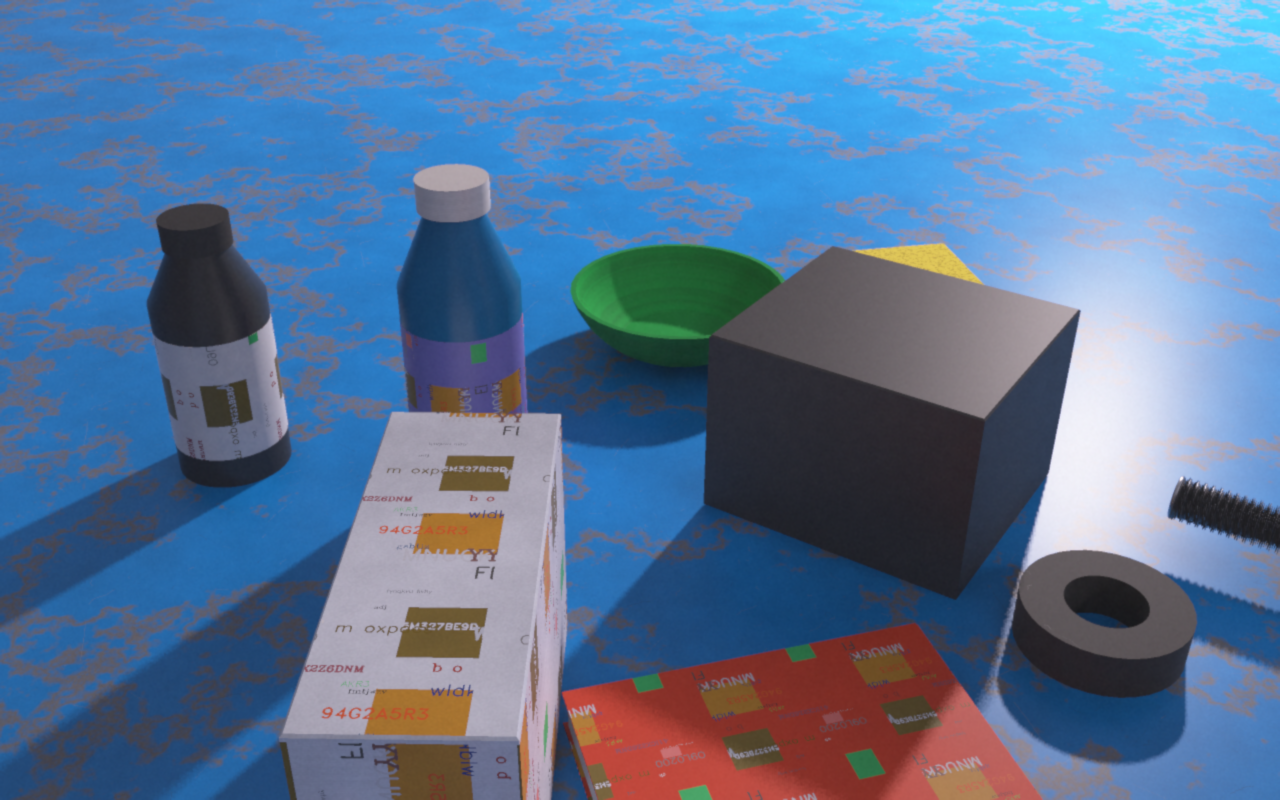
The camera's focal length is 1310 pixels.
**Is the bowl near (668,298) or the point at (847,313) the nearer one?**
The point at (847,313)

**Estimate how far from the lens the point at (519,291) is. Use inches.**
21.5 in

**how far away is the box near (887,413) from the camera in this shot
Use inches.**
20.2 in

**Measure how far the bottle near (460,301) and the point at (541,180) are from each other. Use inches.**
16.9 in

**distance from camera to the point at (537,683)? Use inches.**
15.0 in

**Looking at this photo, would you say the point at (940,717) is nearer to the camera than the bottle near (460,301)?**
Yes

